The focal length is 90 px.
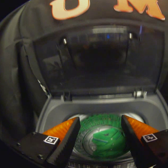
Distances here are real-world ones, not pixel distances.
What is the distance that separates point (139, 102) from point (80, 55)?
0.752ft

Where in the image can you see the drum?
(87,142)

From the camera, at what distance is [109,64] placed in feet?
0.685

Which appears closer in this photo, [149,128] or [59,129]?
[149,128]

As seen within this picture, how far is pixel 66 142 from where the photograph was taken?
7.3 centimetres

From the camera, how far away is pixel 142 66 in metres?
0.189

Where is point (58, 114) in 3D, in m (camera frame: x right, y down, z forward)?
(-0.091, 0.116, 0.261)

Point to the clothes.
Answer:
(109, 143)

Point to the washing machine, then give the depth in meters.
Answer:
(103, 110), 0.257 meters

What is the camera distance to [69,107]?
0.878 feet

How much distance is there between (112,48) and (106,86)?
12.5cm

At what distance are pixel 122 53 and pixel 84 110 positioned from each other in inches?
9.07

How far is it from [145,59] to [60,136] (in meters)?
0.263

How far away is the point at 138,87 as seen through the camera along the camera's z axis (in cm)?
22.5

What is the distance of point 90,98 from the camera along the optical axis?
262 millimetres

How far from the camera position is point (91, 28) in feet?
0.519

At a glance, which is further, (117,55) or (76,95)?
(76,95)

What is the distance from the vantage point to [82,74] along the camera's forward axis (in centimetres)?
24.1

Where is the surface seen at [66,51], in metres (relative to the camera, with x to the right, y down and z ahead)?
(-0.051, -0.097, 0.209)
